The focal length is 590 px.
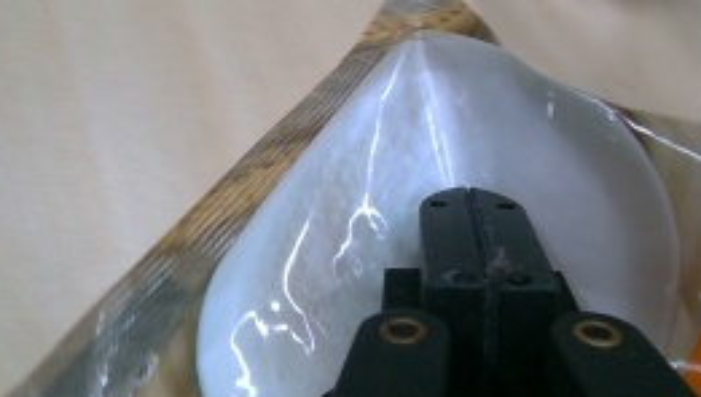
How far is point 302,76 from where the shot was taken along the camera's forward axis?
0.479 feet

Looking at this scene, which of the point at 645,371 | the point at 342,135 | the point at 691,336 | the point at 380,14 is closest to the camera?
the point at 645,371

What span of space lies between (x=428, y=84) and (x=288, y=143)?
0.033m

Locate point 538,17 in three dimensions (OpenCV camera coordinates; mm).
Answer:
(49, -47, 147)

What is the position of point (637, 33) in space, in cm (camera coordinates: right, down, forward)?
(7.4, -4.3, 14.3)

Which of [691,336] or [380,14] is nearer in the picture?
[691,336]

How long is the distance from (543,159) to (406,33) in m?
0.050

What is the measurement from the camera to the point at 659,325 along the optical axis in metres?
0.100

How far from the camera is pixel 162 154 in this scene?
0.466 ft

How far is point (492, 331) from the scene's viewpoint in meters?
0.075

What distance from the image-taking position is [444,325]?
0.071 m

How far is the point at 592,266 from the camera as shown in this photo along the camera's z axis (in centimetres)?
10.5

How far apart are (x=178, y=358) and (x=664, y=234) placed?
92 mm

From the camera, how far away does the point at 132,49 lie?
152 millimetres

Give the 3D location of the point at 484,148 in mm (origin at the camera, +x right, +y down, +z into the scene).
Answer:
(28, -10, 119)

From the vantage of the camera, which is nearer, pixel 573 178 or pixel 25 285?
pixel 573 178

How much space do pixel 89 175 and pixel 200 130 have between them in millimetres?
27

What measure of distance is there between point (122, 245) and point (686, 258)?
0.389ft

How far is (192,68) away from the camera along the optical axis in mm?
149

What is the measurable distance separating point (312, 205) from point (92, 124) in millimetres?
67

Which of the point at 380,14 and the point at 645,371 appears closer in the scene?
the point at 645,371

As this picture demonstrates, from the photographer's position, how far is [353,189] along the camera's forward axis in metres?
0.116

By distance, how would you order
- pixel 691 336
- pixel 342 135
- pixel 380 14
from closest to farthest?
pixel 691 336 → pixel 342 135 → pixel 380 14
